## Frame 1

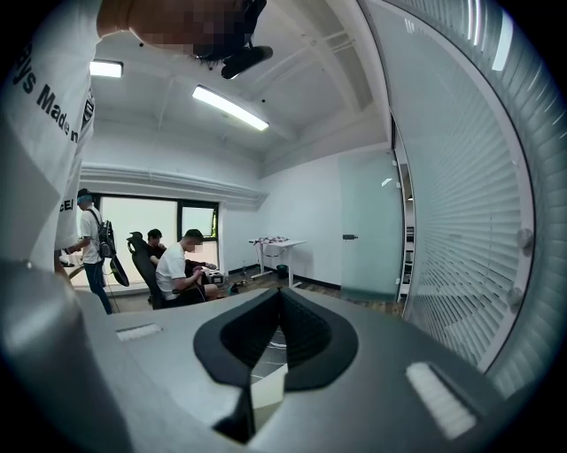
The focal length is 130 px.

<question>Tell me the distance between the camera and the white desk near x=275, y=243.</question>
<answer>217 centimetres</answer>
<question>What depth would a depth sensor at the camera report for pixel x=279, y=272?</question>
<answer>277 centimetres</answer>
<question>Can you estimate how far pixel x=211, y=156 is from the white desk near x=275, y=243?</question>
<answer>224 centimetres</answer>
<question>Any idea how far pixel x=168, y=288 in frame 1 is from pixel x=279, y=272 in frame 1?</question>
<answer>213 centimetres</answer>
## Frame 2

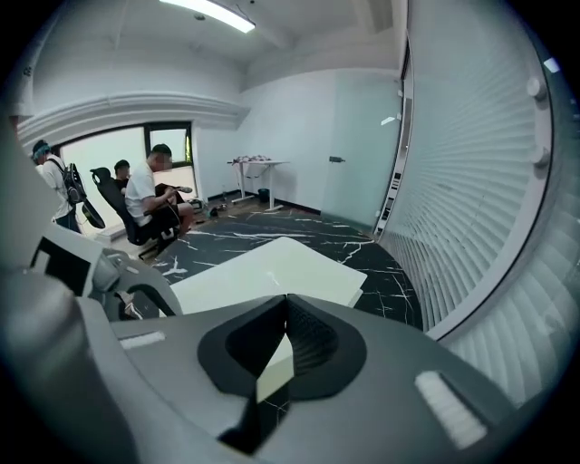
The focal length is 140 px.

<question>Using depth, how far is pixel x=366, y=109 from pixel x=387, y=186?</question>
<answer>104 centimetres</answer>
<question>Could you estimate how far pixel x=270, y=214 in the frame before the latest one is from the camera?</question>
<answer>318 centimetres</answer>
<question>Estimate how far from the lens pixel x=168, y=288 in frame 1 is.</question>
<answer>93 centimetres</answer>
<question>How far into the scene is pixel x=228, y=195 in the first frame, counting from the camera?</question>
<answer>284 centimetres</answer>
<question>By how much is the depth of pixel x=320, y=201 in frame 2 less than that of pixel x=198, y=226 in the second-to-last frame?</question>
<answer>45 centimetres</answer>
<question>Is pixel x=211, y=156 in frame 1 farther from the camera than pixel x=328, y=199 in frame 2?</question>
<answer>Yes</answer>
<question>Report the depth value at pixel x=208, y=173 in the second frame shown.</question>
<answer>255 centimetres</answer>
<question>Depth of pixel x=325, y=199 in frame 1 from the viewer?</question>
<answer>226 centimetres</answer>
